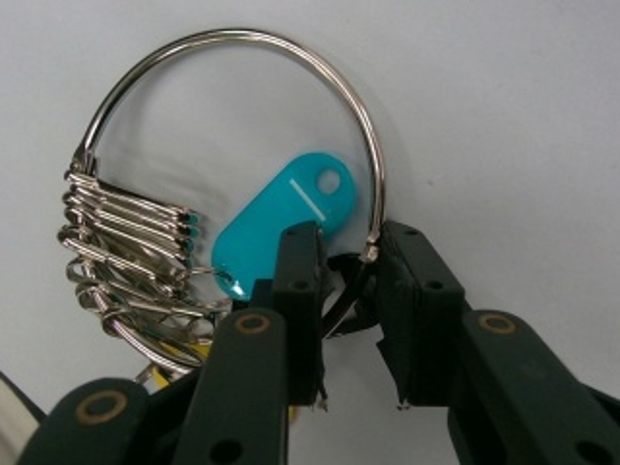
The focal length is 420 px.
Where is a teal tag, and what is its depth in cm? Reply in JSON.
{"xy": [309, 192], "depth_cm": 10.9}
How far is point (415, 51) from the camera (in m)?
0.10
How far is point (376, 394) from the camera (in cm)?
12.3
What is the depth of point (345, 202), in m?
0.11
